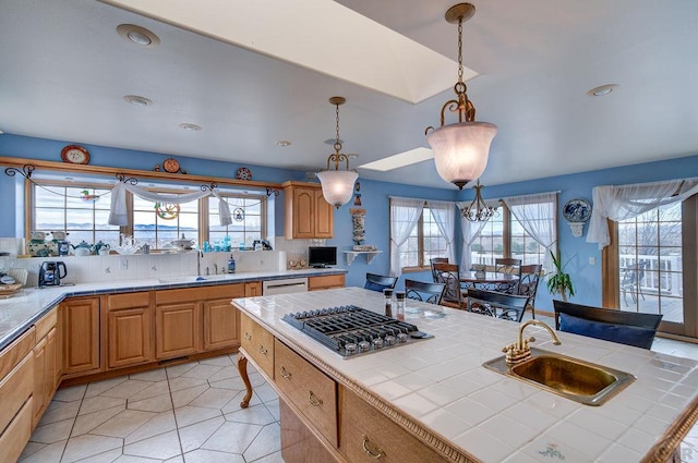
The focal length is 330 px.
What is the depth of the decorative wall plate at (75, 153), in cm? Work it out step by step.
Edges: (60, 153), (90, 155)
True span ≈ 31.2 cm
Apparent span = √((90 - 60)² + (155 - 153)²) = 30 px
Distance from the camera = focal length · true span / apparent span = 330 · 31.2 / 30 = 343.2 cm
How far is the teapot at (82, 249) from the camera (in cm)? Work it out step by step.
Edges: (71, 246), (92, 246)
True span ≈ 22.4 cm
Apparent span = 92 - 71 = 21 px
Distance from the camera = focal length · true span / apparent span = 330 · 22.4 / 21 = 352.0 cm
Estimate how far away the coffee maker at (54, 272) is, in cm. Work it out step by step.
Edges: (38, 274), (67, 274)
True span ≈ 27.6 cm
Apparent span = 67 - 38 = 29 px
Distance from the camera = focal length · true span / apparent span = 330 · 27.6 / 29 = 314.1 cm
